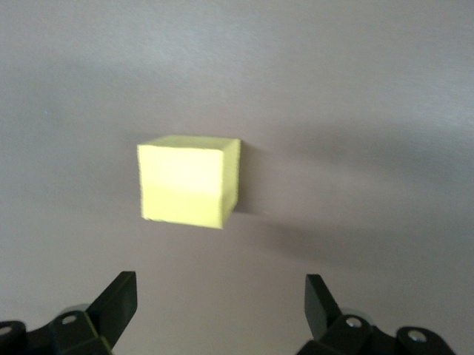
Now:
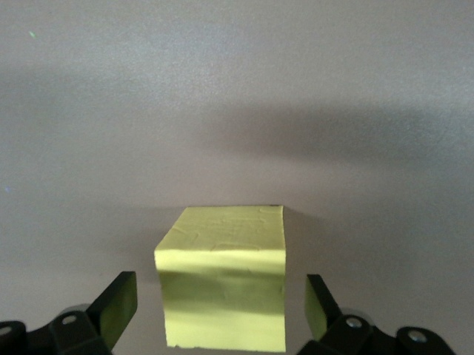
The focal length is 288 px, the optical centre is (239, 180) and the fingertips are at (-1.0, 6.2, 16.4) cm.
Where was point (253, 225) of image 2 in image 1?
[210, 143]
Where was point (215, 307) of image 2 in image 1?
[177, 187]
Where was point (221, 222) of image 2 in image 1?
[190, 140]
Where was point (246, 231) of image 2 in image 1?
[203, 144]
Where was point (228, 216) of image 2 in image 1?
[196, 138]
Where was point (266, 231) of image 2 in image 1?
[217, 144]
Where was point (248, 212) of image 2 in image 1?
[212, 138]
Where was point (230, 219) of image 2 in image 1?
[197, 140]
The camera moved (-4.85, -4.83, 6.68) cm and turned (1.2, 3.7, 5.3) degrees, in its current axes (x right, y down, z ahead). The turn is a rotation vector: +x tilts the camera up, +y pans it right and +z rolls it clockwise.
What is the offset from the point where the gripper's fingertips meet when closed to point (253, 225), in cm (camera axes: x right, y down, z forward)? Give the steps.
Match in image 1: (210, 143)
Lens distortion: small
With the camera's turn undone = (210, 143) rotated by (-1.2, -3.7, -5.3) degrees = (188, 153)
Shift in y = 153 - 225 = -72 px
Pixels from centre = 153 - 180 = -27 px
Depth = (focal length * move down - pixels from centre * move ahead) / shift = (288 * (-4.83) - (-27) * 6.68) / (-72) = (-1391.04 - (-180.36)) / (-72) = -1210.68 / (-72) = 16.8 cm
Right of the camera = (x - centre x) * depth / focal length = (253 - 239) * 16.8 / 288 = 0.8 cm
Down from the camera = (y - centre y) * depth / focal length = (225 - 180) * 16.8 / 288 = 2.6 cm
Offset = (right, down, depth) - fingertips = (0.8, 2.6, 16.8) - (-1.0, 6.2, 16.4) = (1.8, -3.6, 0.4) cm
Would closing now pinch that exact spot? no
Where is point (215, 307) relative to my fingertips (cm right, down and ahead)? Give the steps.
Match in image 1: (177, 187)
Lens distortion: small
With the camera's turn undone = (177, 187) rotated by (-1.2, -3.7, -5.3) degrees = (158, 200)
Shift in y = 200 - 307 = -107 px
Pixels from centre = 200 - 180 = 20 px
Depth = (focal length * move down - pixels from centre * move ahead) / shift = (288 * (-4.83) - 20 * 6.68) / (-107) = (-1391.04 - 133.6) / (-107) = -1524.64 / (-107) = 14.2 cm
Right of the camera = (x - centre x) * depth / focal length = (215 - 239) * 14.2 / 288 = -1.2 cm
Down from the camera = (y - centre y) * depth / focal length = (307 - 180) * 14.2 / 288 = 6.3 cm
Offset = (right, down, depth) - fingertips = (-1.2, 6.3, 14.2) - (-1.0, 6.2, 16.4) = (-0.2, 0.1, -2.2) cm
Would closing now pinch that exact spot? yes
